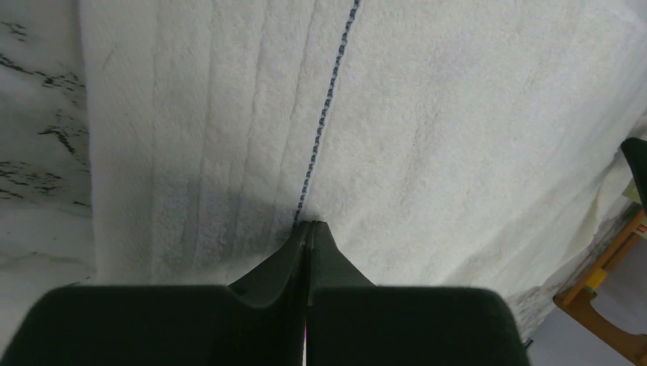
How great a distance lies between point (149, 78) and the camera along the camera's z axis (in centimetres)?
8.7

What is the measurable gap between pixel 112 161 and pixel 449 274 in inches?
9.83

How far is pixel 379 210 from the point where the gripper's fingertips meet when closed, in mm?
41

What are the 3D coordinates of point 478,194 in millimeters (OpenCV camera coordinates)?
(100, 5, 217)

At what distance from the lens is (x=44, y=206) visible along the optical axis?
0.292 ft

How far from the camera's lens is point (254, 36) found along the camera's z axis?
0.095 metres

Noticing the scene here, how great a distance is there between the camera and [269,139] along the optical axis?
0.380 feet

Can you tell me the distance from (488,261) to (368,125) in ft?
0.745

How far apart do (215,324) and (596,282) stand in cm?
90.0

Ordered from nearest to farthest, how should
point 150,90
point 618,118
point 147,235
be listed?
point 150,90 → point 147,235 → point 618,118

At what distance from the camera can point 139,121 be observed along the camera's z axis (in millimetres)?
91

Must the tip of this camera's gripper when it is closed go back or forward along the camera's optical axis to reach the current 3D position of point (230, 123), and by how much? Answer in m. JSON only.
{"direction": "back", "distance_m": 0.044}

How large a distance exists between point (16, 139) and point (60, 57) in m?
0.023

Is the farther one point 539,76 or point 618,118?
point 618,118

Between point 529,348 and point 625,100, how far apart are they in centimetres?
82.4

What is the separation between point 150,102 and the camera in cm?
9.0

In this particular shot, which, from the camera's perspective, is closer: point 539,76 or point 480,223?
point 539,76

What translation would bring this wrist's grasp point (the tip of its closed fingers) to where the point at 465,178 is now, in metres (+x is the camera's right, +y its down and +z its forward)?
(0.091, -0.024, 0.050)

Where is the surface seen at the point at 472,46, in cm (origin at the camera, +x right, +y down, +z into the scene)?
(6.4, -6.2, 14.4)

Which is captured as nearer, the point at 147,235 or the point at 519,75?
the point at 147,235

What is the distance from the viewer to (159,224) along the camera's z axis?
111 millimetres

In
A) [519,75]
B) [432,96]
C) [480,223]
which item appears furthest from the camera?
[480,223]

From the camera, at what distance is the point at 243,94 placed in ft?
0.336

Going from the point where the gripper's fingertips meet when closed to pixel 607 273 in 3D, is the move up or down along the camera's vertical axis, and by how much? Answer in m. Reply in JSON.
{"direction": "down", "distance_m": 0.164}

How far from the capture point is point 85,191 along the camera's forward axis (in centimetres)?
9.3

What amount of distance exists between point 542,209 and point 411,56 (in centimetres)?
24.5

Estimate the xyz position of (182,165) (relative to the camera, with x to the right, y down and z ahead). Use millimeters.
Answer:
(-46, -7, 104)
